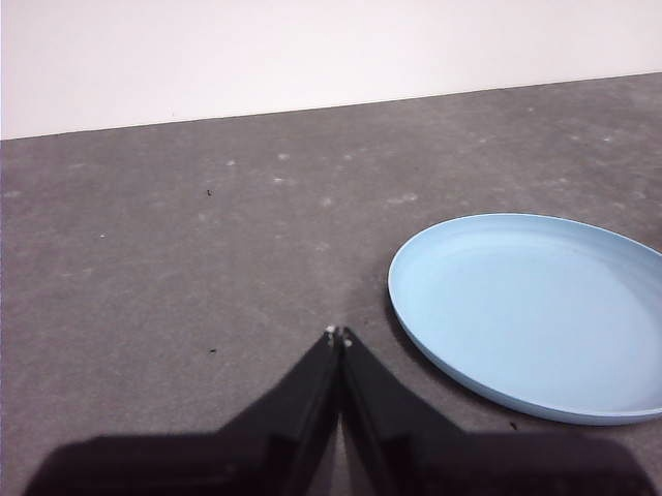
Depth-wise, which is further back, the spot at (555, 56) or the spot at (59, 240)? -> the spot at (555, 56)
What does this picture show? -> A light blue plate sits on a dark, speckled surface in front of a pale wall, with the dark fingers of a gripper at the bottom edge.
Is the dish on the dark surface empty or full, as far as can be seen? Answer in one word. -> Empty
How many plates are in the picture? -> Just one
Need depth of the plate near (537, 310) from the camera. -> 325 mm
Quick one: depth of the spot at (636, 357)? -> 285 mm
